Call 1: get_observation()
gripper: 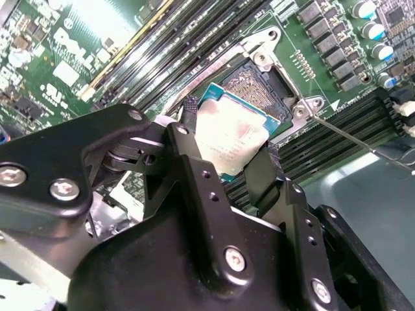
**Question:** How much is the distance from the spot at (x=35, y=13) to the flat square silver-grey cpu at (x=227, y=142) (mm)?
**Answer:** roughly 134 mm

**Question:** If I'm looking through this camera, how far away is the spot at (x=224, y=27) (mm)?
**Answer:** roughly 148 mm

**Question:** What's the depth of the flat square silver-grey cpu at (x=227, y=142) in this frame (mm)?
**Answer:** roughly 148 mm

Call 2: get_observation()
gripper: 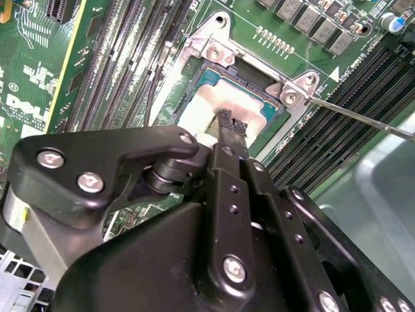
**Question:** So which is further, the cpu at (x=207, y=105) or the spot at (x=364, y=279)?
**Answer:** the cpu at (x=207, y=105)

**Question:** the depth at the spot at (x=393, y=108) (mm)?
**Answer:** roughly 154 mm

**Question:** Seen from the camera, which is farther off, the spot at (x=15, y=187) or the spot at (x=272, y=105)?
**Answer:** the spot at (x=272, y=105)

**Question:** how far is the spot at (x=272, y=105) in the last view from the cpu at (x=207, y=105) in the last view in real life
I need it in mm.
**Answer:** roughly 35 mm

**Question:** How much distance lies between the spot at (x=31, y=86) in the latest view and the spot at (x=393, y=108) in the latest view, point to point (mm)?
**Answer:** roughly 201 mm

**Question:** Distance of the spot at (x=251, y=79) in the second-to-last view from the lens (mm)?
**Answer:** roughly 163 mm

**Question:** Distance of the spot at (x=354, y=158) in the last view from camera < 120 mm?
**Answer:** no

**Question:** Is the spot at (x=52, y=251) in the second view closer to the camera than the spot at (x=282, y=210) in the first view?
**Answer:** yes

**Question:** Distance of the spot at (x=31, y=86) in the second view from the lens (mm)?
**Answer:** roughly 154 mm

